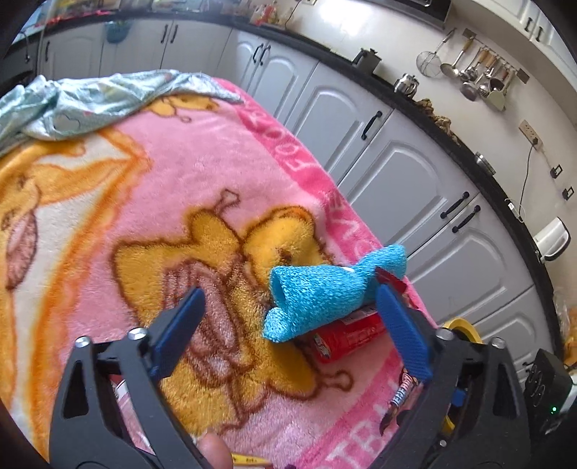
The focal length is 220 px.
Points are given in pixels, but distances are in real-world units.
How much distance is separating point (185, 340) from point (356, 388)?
0.155 meters

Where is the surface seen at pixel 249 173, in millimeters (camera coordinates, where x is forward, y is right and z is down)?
(264, -47, -68)

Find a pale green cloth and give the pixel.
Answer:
(90, 101)

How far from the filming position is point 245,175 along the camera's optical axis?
0.259 m

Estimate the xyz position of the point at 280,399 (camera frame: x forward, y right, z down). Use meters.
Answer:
(0.127, -0.006, 0.123)

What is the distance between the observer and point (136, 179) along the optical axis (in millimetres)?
186

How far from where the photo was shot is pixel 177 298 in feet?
0.469

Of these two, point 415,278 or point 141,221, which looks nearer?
point 141,221

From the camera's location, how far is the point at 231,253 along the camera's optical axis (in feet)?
0.618

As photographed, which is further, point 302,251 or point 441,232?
point 441,232

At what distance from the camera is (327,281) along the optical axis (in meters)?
0.143

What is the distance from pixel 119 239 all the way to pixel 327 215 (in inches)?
8.91

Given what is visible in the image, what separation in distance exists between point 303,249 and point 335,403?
149 millimetres

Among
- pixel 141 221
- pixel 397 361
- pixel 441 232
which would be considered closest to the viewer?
pixel 141 221

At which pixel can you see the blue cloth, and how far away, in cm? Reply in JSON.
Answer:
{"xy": [325, 296], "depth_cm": 13.4}

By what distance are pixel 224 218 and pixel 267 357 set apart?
0.428 feet

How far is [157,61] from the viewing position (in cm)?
88.8

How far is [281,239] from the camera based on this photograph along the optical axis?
0.689ft

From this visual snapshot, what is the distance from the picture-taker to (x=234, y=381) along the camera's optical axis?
12.4 cm
